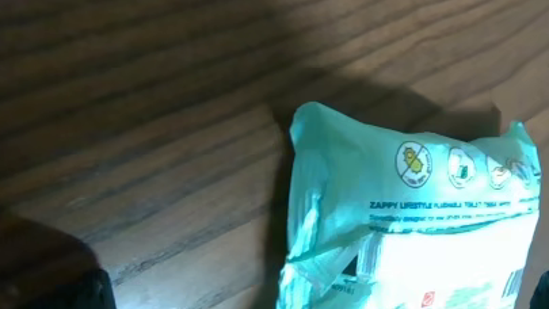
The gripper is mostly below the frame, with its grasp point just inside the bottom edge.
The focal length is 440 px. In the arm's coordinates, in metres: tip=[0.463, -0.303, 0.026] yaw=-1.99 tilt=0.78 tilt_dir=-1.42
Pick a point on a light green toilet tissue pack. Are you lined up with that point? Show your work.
Light green toilet tissue pack: at (414, 205)
Spot straight below the gripper: (244, 257)
Offset right in the picture: about 0.032 m
Offset up in the picture: about 0.016 m
Picture right, in the arm's axes = (cos(yaw), sin(yaw)) = (cos(-1.99), sin(-1.99)) = (-0.407, -0.913)
Picture up, in the arm's axes = (-sin(yaw), cos(yaw)) = (0.913, -0.407)
Move = offset right * picture right + offset up * picture up = 0.032 * (-0.407, -0.913) + 0.016 * (0.913, -0.407) = (0.002, -0.036) m
New position = tip + move = (0.463, -0.303) + (0.002, -0.036) = (0.465, -0.339) m
Distance to move = sqrt(0.002^2 + (-0.036)^2) = 0.036 m
Lined up (within 0.02 m)? 0.036 >= 0.02, so no
